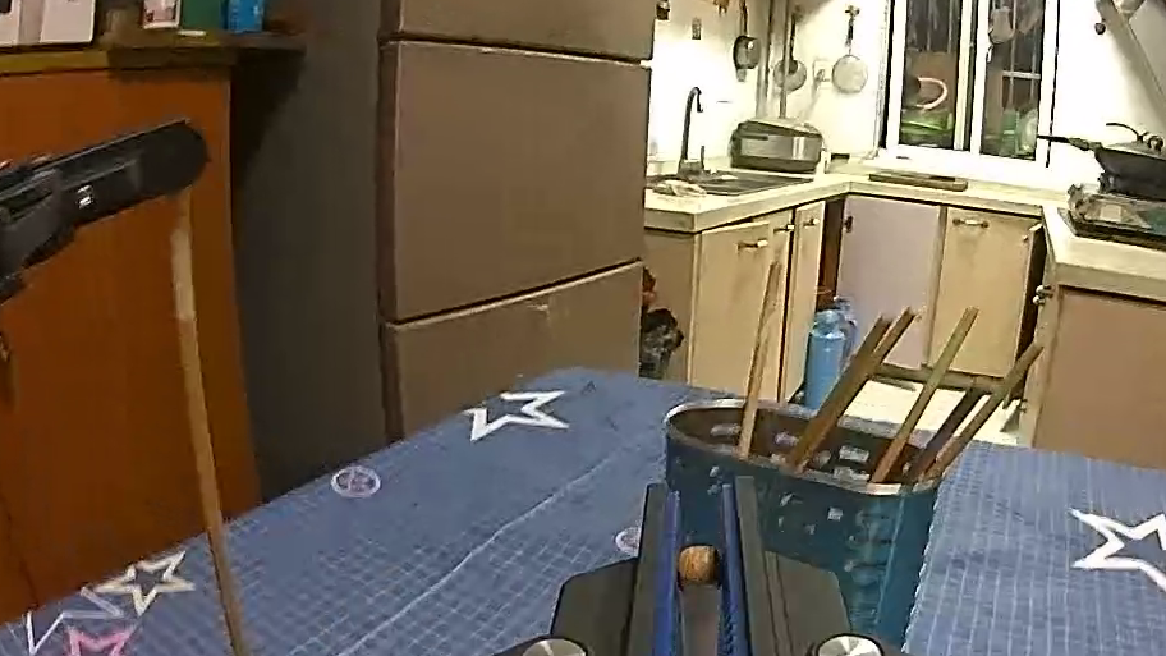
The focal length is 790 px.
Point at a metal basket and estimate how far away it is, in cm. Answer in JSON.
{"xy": [863, 531], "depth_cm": 36.1}
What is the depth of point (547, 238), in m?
1.15
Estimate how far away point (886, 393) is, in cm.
295.6
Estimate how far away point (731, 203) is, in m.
1.95
